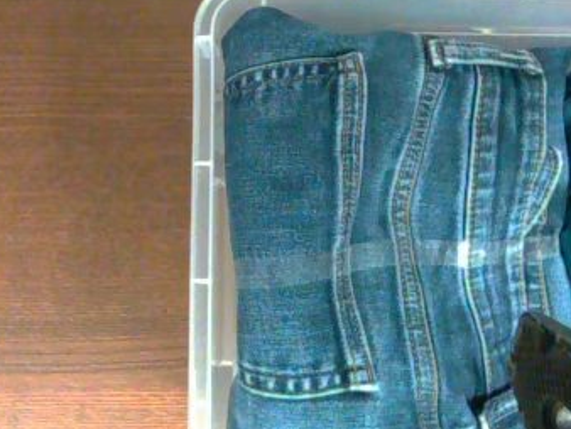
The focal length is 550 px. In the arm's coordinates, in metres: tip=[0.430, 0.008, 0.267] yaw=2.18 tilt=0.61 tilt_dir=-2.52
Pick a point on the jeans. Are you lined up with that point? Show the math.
Jeans: pixel (396, 168)
Spot straight below the gripper: (250, 284)
Offset right in the picture ≈ 0.069 m
Offset up in the picture ≈ 0.054 m
Picture right, in the arm's axes = (cos(yaw), sin(yaw)) = (cos(2.18), sin(2.18)) = (-0.572, 0.820)
Picture up, in the arm's axes = (-sin(yaw), cos(yaw)) = (-0.820, -0.572)
Move = offset right × picture right + offset up × picture up = 0.069 × (-0.572, 0.820) + 0.054 × (-0.820, -0.572) = (-0.084, 0.026) m
Target = tip + move = (0.430, 0.008) + (-0.084, 0.026) = (0.346, 0.034) m
Distance to move = √((-0.084)² + 0.026²) = 0.088 m
Lined up (within 0.02 m)? 0.088 ≥ 0.02, so no
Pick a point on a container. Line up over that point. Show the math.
Container: pixel (524, 14)
Spot straight below the gripper: (250, 284)
Offset right in the picture ≈ 0.136 m
Offset up in the picture ≈ 0.132 m
Picture right, in the arm's axes = (cos(yaw), sin(yaw)) = (cos(2.18), sin(2.18)) = (-0.572, 0.820)
Picture up, in the arm's axes = (-sin(yaw), cos(yaw)) = (-0.820, -0.572)
Move = offset right × picture right + offset up × picture up = 0.136 × (-0.572, 0.820) + 0.132 × (-0.820, -0.572) = (-0.186, 0.036) m
Target = tip + move = (0.430, 0.008) + (-0.186, 0.036) = (0.244, 0.044) m
Distance to move = √((-0.186)² + 0.036²) = 0.189 m
Already lined up (within 0.02 m)? 0.189 ≥ 0.02, so no
